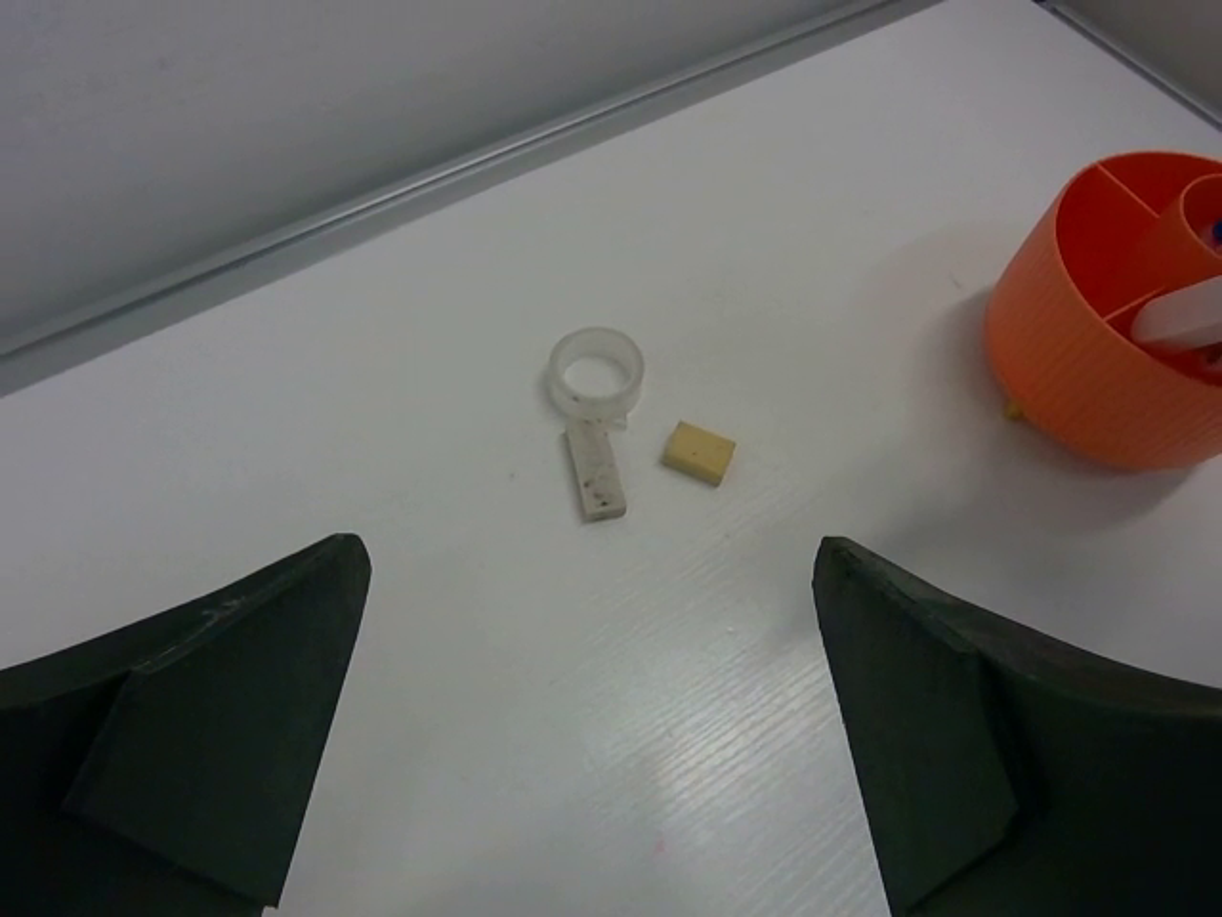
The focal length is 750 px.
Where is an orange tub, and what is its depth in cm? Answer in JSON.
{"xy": [1117, 239], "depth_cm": 37.0}
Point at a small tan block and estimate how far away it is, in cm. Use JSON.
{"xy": [697, 453], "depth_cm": 37.9}
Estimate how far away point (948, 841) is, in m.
0.091
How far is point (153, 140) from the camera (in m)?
0.406
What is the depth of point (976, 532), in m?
0.377
